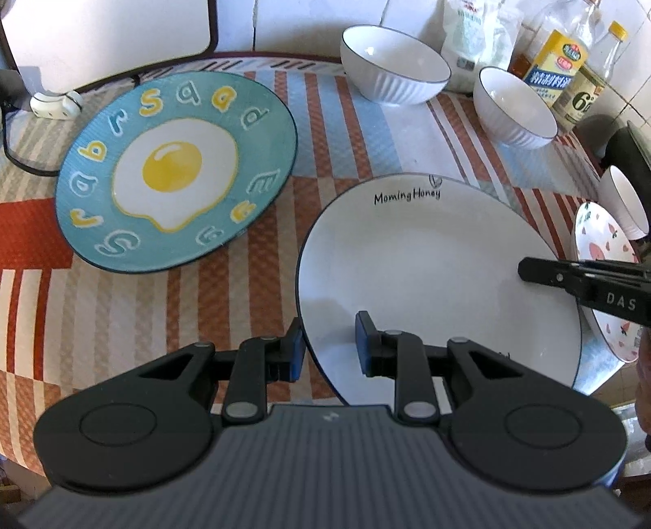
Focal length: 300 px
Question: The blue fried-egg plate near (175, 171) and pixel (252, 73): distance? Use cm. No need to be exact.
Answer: approximately 15 cm

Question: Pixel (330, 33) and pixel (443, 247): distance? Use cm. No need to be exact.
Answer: approximately 27 cm

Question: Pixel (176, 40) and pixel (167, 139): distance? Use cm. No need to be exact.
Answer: approximately 12 cm

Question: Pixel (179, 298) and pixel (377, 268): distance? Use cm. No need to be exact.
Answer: approximately 13 cm

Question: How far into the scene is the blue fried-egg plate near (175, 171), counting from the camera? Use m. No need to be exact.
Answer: approximately 0.21 m

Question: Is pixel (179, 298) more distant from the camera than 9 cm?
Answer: yes

